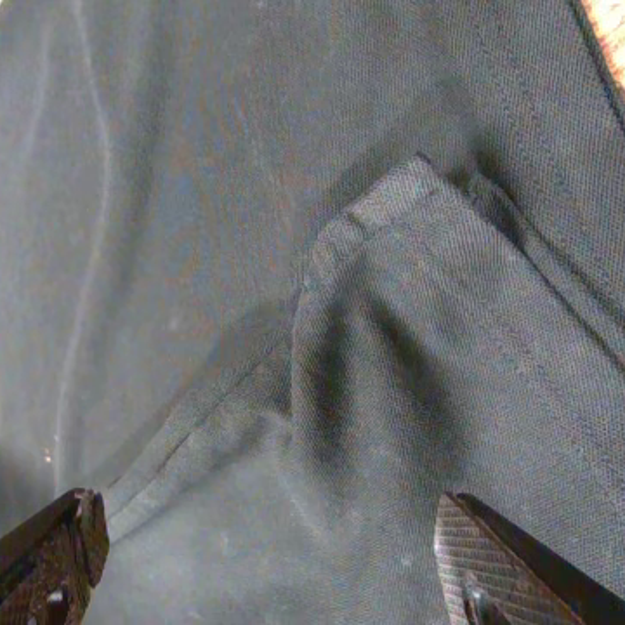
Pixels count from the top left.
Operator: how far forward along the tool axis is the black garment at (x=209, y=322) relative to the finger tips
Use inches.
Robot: 4.7 inches forward.
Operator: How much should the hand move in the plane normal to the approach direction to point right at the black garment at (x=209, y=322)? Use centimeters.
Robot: It's 2.4 centimeters to the left and 2.1 centimeters down.
